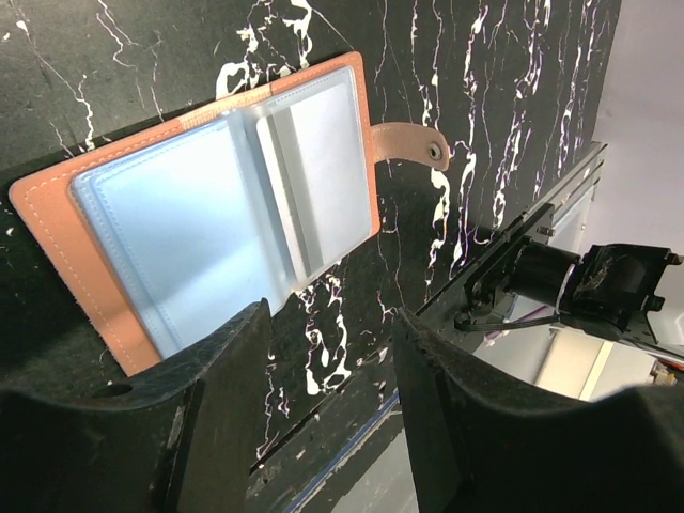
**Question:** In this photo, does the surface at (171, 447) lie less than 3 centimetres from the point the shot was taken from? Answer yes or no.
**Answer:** No.

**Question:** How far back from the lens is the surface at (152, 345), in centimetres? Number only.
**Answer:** 16.6

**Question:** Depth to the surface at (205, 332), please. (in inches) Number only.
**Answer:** 7.1

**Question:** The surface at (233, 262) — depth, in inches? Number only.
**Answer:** 7.1

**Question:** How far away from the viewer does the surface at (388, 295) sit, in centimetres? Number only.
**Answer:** 30.4

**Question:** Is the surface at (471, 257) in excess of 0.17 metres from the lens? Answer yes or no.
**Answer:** Yes.

